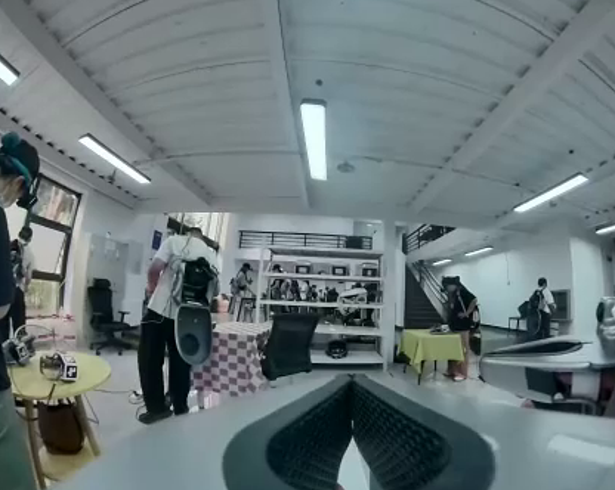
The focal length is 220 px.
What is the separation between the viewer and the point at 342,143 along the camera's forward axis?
2596 millimetres

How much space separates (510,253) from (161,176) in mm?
7719

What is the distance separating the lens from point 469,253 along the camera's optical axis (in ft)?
16.961

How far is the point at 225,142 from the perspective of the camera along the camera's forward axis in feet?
9.049

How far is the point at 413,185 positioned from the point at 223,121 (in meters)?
2.793

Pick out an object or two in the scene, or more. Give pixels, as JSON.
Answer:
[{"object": "round wooden table", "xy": [90, 372]}]

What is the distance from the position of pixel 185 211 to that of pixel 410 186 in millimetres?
4342

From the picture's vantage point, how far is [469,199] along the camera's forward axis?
10.926 ft

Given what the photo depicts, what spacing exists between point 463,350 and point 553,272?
3419mm

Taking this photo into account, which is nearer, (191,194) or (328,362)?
(328,362)

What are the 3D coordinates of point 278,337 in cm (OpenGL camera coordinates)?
(-26.6, -78.5, -183.8)

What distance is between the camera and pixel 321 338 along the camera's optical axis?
11.976ft

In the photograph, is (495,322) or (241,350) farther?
(495,322)

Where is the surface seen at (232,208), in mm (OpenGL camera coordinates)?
(-1448, 705, -4362)

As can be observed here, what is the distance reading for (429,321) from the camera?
525.4 centimetres

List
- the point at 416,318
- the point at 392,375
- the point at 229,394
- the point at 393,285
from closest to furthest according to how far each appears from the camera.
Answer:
the point at 229,394 → the point at 392,375 → the point at 393,285 → the point at 416,318

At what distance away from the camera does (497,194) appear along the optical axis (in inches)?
115.53

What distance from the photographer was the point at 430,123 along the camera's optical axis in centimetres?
198.4
